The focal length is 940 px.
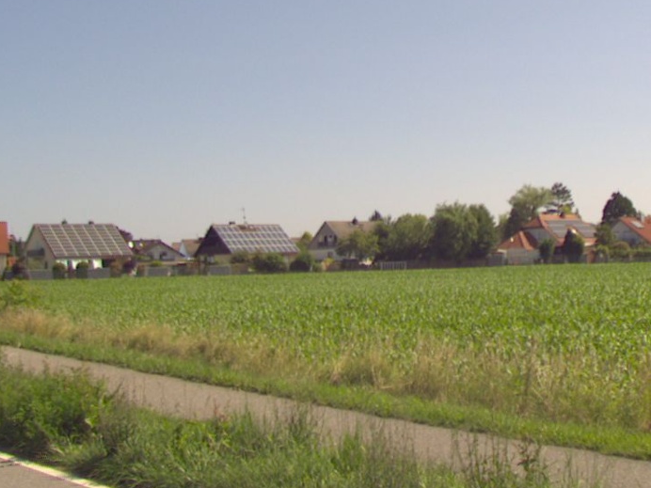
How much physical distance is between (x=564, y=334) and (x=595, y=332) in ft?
2.58

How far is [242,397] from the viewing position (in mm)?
11800

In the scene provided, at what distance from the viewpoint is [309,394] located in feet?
38.1

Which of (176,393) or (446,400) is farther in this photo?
(176,393)

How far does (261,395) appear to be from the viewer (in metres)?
12.0

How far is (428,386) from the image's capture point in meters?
11.4

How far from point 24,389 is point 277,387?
410cm

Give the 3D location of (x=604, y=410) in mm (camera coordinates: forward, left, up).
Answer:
(9523, -2891, -1672)

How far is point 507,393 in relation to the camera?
34.9 feet

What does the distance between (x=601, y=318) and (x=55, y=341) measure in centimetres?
1351

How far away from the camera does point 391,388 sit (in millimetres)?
11770

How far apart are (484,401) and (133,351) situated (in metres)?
7.53

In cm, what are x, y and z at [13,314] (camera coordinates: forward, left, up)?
(2212, 715, -158)

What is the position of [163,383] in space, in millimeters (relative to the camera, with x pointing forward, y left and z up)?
(13207, 2230, -1885)

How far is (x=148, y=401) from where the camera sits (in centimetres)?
1147

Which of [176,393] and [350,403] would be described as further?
[176,393]

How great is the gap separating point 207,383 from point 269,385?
4.29ft

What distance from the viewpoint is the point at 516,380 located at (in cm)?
1081

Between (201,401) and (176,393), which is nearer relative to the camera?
(201,401)

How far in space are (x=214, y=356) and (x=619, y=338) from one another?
9.47 metres

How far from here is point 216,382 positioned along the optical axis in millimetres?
13101
